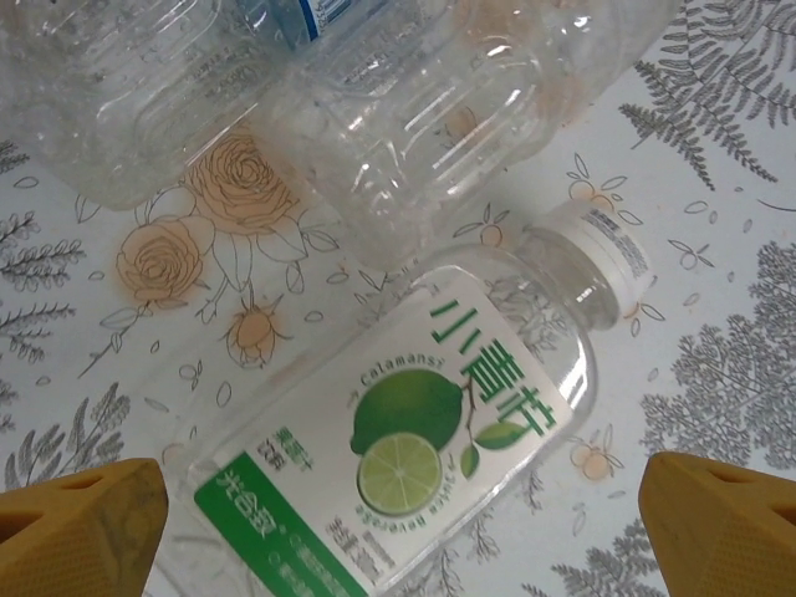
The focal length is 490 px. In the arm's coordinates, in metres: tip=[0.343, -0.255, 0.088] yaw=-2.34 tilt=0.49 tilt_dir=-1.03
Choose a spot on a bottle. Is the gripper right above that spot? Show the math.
Bottle: at (382, 440)
Spot straight below the gripper: (384, 433)
Error right in the image ≈ 0.000 m
Error up in the image ≈ -0.001 m
Image right, in the arm's axes = (cos(yaw), sin(yaw)) = (cos(-2.34), sin(-2.34)) = (-0.696, -0.718)
Image up, in the arm's axes = (-sin(yaw), cos(yaw)) = (0.718, -0.696)
Move = error right × image right + error up × image up = 0.000 × (-0.696, -0.718) + (-0.001) × (0.718, -0.696) = (-0.001, 0.001) m
New position = tip + move = (0.343, -0.255) + (-0.001, 0.001) = (0.342, -0.254) m
Length of the move = √((-0.001)² + 0.001²) = 0.001 m
Lined up (within 0.02 m)? 0.001 < 0.02, so yes
